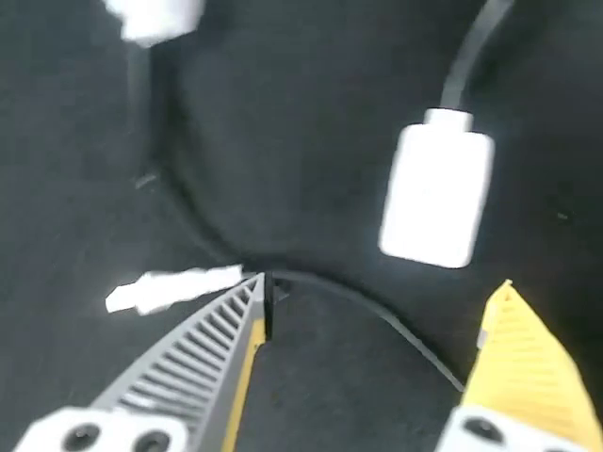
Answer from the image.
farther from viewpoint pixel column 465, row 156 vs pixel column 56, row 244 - Pixel column 56, row 244.
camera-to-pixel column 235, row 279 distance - 17.8 cm.
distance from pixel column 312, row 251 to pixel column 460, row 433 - 11.3 cm.
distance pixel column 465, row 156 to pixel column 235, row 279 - 10.0 cm.
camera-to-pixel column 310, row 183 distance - 17.8 cm.
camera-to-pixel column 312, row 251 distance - 18.0 cm.
